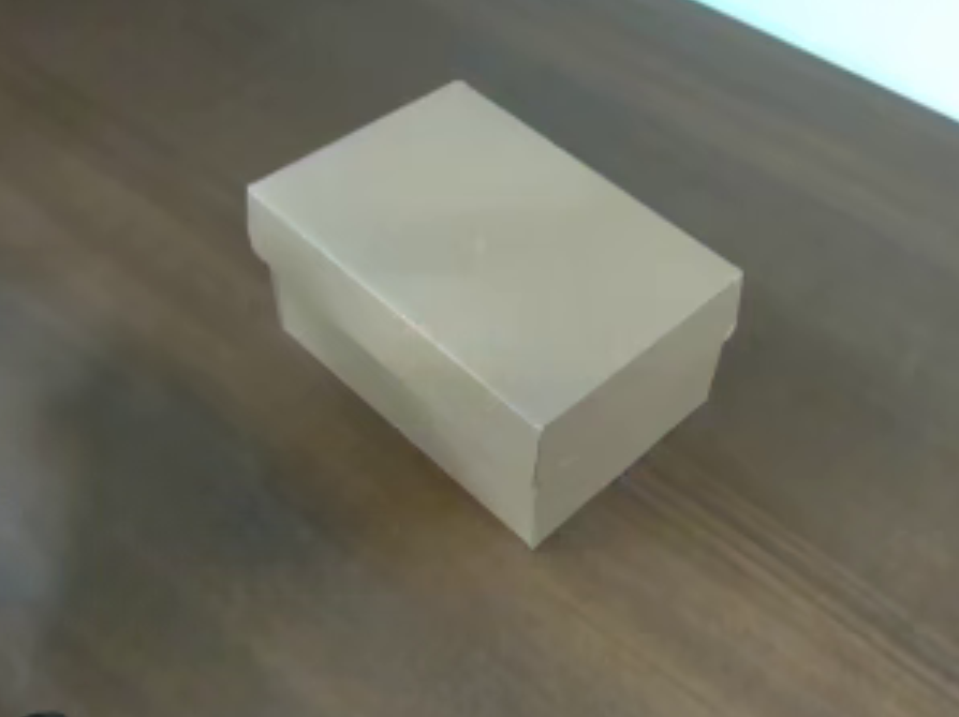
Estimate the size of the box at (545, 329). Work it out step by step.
Physical size: about 21.5 cm
Opposite edges: (337, 146), (662, 433)
Size in pixels = sqrt((662 - 337)^2 + (433 - 146)^2) = 434 px
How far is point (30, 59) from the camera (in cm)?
70.1
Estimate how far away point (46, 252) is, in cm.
59.3
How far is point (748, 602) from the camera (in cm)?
49.6
